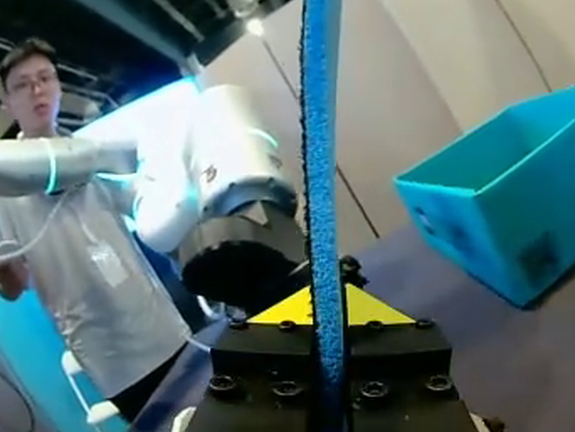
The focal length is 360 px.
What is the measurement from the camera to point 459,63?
1.579m

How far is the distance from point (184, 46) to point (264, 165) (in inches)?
246.41

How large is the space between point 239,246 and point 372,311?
0.471ft

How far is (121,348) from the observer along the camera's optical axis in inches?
31.99

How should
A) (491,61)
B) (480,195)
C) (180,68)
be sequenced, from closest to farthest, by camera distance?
(480,195), (491,61), (180,68)

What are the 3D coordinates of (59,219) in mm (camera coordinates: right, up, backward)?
(-578, -34, -766)

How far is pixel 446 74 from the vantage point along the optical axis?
1576mm

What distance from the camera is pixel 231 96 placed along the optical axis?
1.315 ft

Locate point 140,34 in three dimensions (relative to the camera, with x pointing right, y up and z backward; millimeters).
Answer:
(-2440, 2738, -4751)

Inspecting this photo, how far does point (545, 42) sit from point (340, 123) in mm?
1394

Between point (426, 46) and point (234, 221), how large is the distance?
1.742 m

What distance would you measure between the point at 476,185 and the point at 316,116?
663 mm

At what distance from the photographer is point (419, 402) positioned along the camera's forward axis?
0.066 m

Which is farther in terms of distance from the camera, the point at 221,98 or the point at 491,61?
the point at 491,61

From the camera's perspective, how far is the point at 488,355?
0.280 m

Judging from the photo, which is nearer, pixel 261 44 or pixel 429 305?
pixel 429 305

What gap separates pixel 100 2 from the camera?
3.888m

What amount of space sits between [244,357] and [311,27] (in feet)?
0.257

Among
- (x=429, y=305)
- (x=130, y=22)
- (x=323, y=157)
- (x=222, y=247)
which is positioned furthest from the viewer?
(x=130, y=22)

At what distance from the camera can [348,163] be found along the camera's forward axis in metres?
1.853

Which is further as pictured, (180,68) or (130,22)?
(180,68)

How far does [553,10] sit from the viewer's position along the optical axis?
139.0 centimetres

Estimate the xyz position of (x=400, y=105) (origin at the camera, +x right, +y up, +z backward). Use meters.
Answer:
(0.575, 0.558, -1.671)
